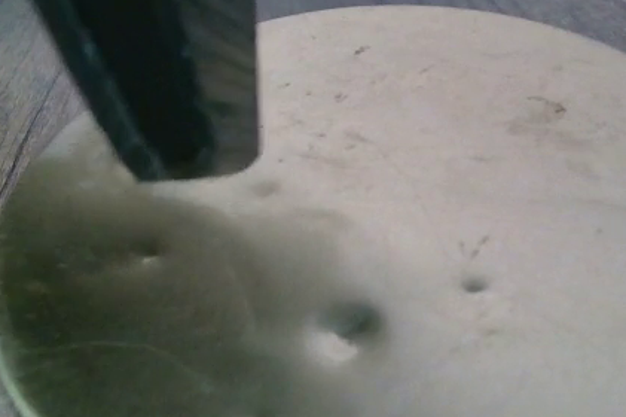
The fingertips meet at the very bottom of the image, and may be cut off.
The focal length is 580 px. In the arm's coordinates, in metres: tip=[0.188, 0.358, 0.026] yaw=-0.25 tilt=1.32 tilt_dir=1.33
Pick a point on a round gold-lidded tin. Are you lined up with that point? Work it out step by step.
Round gold-lidded tin: pixel (492, 306)
Where the gripper would land if lowered vertically: (394, 400)
Offset right in the image ~ 0.011 m
Offset up in the image ~ -0.016 m (as if seen from straight overhead; perspective puts the point's pixel above the landing spot)
Image right, in the arm's axes = (cos(yaw), sin(yaw)) = (cos(-0.25), sin(-0.25)) = (0.969, -0.247)
Image up, in the arm's axes = (-sin(yaw), cos(yaw)) = (0.247, 0.969)
Move = offset right * image right + offset up * image up = 0.011 * (0.969, -0.247) + (-0.016) * (0.247, 0.969) = (0.007, -0.018) m
Goal = tip + move = (0.188, 0.358) + (0.007, -0.018) = (0.195, 0.340) m
Length of the move = sqrt(0.007**2 + (-0.018)**2) = 0.019 m
Lined up (within 0.02 m)? 0.019 < 0.02, so yes
